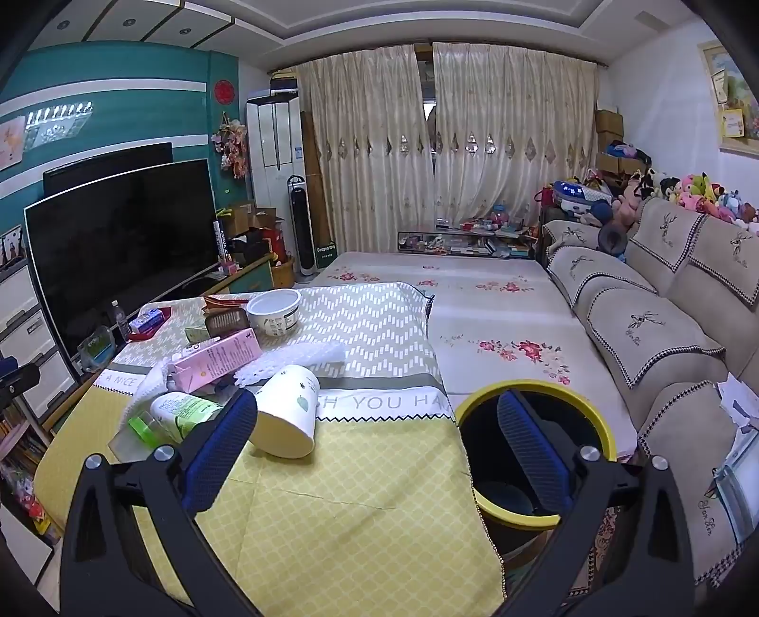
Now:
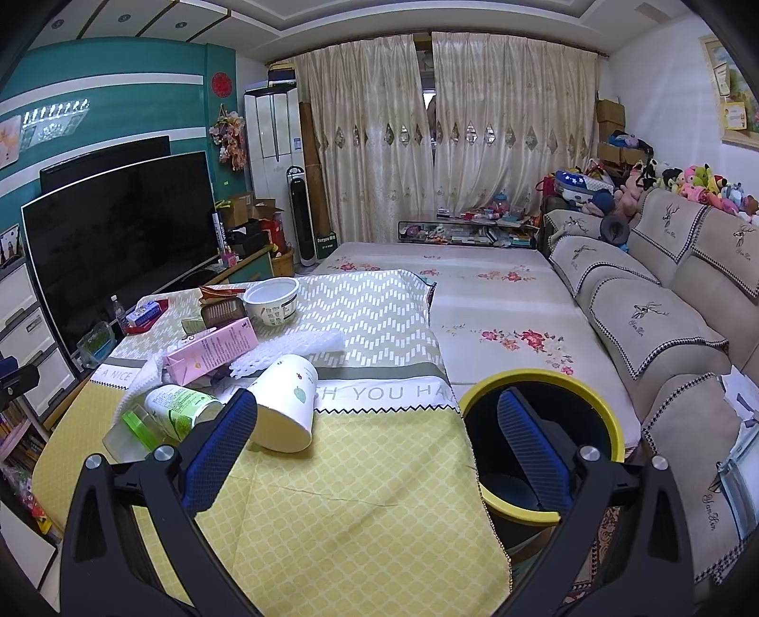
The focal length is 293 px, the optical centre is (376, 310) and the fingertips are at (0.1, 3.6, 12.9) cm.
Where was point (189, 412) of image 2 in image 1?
[196, 419]
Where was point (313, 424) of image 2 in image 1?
[315, 432]
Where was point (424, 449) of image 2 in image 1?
[421, 456]
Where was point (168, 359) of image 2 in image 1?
[174, 367]
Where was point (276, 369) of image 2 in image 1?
[279, 378]
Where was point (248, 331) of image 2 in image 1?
[252, 342]
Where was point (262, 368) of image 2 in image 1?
[266, 377]
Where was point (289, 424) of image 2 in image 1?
[292, 431]
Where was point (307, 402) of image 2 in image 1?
[310, 410]
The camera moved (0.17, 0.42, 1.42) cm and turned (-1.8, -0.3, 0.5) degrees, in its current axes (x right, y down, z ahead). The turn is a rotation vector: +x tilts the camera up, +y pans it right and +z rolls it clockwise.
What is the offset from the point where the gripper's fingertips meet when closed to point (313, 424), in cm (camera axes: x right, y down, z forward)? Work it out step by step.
Match in image 1: (315, 432)
Lens distortion: small
With the camera's turn undone = (315, 432) rotated by (1.8, 0.3, -0.5) degrees = (318, 422)
Disparity in x = 318 - 313 = 5 px, too small to triangulate
Estimated depth: about 27.3 cm
Right of the camera: about -6.4 cm
Down from the camera: about 11.4 cm
Offset = (right, down, depth) - fingertips = (-6.4, 11.4, 27.3) - (0.1, 3.6, 12.9) = (-6.5, 7.8, 14.4) cm
Between the fingers? no
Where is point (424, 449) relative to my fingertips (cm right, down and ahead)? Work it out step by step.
Match in image 1: (421, 456)
Lens distortion: too large to triangulate
Estimated depth: about 23.8 cm
Right of the camera: about 4.3 cm
Down from the camera: about 12.4 cm
Offset = (right, down, depth) - fingertips = (4.3, 12.4, 23.8) - (0.1, 3.6, 12.9) = (4.2, 8.8, 10.9) cm
Between the fingers? no
